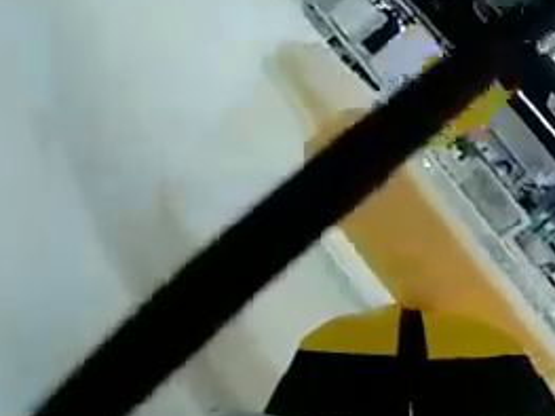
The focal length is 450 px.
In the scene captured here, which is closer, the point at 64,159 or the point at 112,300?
the point at 112,300

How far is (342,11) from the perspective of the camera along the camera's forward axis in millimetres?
2709

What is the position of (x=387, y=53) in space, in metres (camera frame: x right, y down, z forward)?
(0.651, -0.935, 2.527)

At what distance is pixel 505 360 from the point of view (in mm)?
80

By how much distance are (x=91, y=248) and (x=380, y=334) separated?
13.6cm

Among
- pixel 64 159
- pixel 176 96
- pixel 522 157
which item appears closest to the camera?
pixel 64 159

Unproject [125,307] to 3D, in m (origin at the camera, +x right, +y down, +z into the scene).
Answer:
(-0.066, 0.043, 0.178)

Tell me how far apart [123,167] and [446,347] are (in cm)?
19.6

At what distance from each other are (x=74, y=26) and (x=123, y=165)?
116 mm

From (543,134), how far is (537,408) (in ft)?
16.80

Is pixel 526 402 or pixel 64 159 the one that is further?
pixel 64 159

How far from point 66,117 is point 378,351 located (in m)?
0.20

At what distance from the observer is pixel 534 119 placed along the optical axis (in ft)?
14.05

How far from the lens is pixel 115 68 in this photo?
287 millimetres

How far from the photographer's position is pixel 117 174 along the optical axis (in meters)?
0.23

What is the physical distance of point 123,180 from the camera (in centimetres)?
23.0

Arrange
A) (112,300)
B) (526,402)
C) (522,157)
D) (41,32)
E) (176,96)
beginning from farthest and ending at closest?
(522,157)
(176,96)
(41,32)
(112,300)
(526,402)

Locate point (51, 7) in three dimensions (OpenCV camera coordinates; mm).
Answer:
(-163, -119, 253)

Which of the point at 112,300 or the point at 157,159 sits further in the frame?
the point at 157,159

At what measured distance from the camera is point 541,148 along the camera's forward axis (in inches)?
169.87

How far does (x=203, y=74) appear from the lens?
41.7 cm

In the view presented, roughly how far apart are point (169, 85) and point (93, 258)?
0.659 feet

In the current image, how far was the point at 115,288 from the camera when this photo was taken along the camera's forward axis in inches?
7.12
